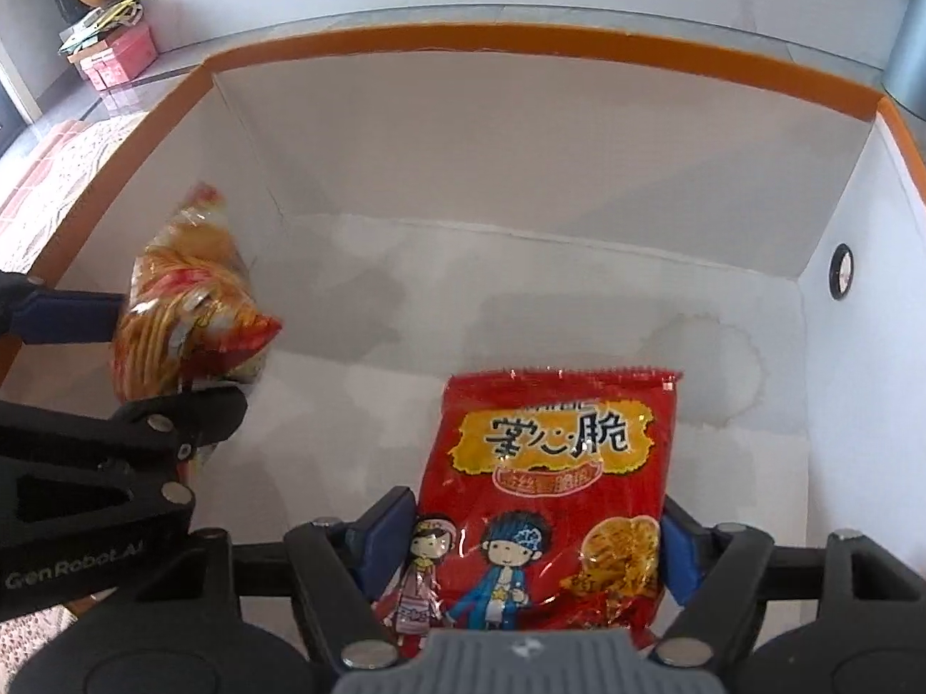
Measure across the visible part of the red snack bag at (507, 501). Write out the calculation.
True size ≈ 5.8 cm
Endpoints: (420, 495), (660, 512)
Size in the image = sqrt((660 - 420)^2 + (512 - 495)^2) = 241 px
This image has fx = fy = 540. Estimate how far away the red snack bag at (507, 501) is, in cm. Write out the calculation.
Distance from the camera = focal length * true size / size in the image = 540 * 5.8 / 241 = 13.0 cm
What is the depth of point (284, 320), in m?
0.253
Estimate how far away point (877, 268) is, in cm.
15.5
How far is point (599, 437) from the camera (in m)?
0.133
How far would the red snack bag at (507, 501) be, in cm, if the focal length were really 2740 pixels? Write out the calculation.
Distance from the camera = focal length * true size / size in the image = 2740 * 5.8 / 241 = 65.9 cm
